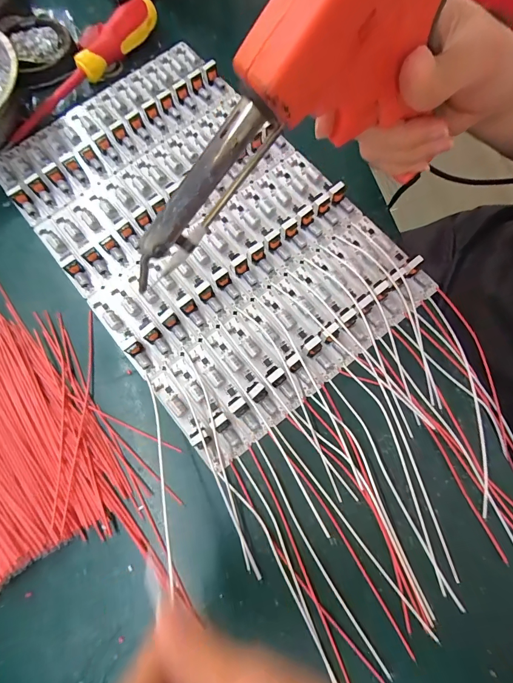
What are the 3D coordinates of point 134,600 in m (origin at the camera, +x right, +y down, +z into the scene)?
(-0.070, 0.149, 0.197)

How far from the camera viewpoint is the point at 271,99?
13.7 cm

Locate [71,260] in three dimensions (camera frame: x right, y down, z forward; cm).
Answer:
(-12.7, -5.6, 24.8)

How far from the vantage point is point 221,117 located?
0.953 feet

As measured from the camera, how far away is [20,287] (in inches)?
10.20

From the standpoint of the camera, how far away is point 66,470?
0.696ft

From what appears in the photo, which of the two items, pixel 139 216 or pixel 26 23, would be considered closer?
pixel 139 216

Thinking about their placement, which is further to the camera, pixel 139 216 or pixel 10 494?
pixel 139 216

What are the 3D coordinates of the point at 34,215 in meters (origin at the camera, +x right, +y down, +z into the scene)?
(-0.166, -0.094, 0.270)

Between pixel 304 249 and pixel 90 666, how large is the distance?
0.923ft

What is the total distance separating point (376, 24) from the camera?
0.14 metres

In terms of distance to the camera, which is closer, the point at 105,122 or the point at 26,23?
the point at 105,122

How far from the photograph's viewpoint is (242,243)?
0.844 ft

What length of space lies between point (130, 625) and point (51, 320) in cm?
19.6

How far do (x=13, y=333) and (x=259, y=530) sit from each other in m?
0.21

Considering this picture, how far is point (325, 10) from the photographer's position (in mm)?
124

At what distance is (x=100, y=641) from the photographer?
19.1 centimetres

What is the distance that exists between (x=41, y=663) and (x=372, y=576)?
0.619 feet

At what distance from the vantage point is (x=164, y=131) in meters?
0.29

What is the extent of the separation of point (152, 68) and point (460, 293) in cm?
36.3

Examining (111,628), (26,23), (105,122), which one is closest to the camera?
(111,628)

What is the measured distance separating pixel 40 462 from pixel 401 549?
8.63 inches

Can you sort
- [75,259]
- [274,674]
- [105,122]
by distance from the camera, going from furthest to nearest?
[105,122], [75,259], [274,674]
